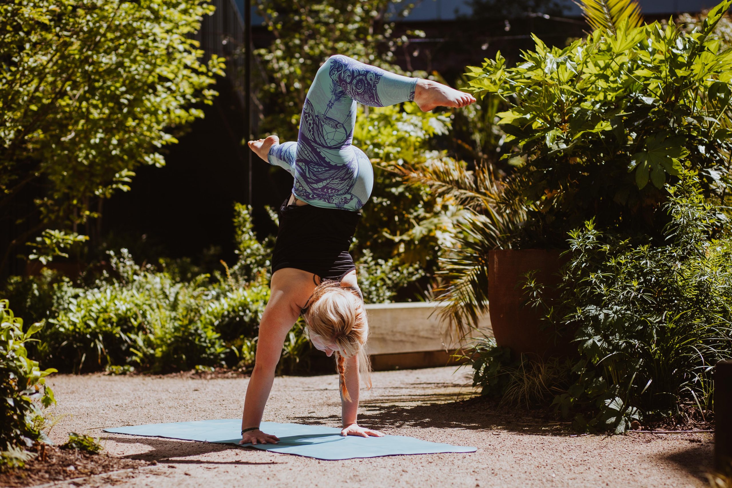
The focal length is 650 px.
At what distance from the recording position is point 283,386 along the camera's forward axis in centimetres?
591

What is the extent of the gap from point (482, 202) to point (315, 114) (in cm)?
304

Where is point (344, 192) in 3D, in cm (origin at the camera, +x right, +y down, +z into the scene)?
(-11, -27, 346)

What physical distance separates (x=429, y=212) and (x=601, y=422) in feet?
18.0

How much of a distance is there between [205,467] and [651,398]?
2614 mm

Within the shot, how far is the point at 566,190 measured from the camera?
14.8 feet

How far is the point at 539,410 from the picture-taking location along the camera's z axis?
14.3ft

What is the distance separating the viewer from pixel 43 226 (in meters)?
8.59

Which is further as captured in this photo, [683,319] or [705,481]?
[683,319]

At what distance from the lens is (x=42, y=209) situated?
8.26 meters

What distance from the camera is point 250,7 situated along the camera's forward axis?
9.28 metres

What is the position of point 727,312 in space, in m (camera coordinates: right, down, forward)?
(2.09, 0.39, 3.74)

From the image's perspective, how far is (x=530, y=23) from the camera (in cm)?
1595

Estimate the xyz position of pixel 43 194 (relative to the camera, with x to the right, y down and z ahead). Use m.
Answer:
(-5.61, -0.86, 11.23)

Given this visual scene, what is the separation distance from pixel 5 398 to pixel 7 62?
6.55 metres

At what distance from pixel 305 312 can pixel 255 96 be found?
12.0 m

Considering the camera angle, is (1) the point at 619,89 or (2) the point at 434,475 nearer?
(2) the point at 434,475

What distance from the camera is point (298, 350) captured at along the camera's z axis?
22.3 feet

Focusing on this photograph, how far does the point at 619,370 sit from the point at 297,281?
198cm

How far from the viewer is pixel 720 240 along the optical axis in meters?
4.12

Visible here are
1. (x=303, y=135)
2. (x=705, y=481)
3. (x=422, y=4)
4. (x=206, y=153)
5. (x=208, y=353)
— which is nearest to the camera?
(x=705, y=481)

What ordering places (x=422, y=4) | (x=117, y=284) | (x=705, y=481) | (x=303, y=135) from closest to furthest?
(x=705, y=481), (x=303, y=135), (x=117, y=284), (x=422, y=4)
